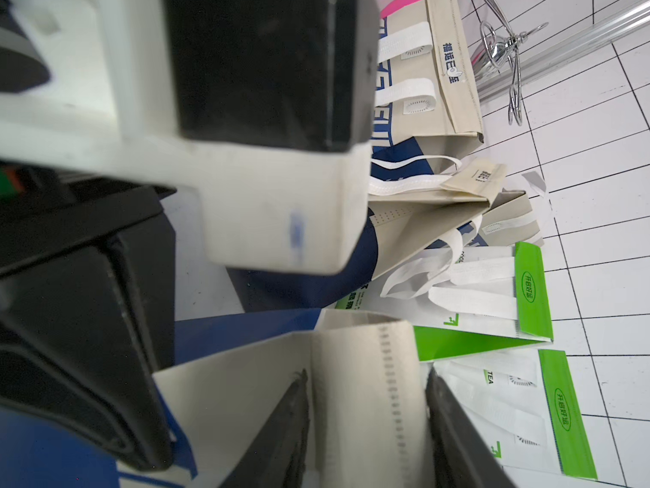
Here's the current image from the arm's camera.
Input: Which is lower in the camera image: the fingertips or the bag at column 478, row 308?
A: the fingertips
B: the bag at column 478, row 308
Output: A
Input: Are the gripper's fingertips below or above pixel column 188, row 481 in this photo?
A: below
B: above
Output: B
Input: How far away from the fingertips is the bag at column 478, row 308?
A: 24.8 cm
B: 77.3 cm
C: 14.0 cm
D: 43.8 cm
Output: A
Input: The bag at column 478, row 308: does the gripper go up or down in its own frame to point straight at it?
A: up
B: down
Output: B
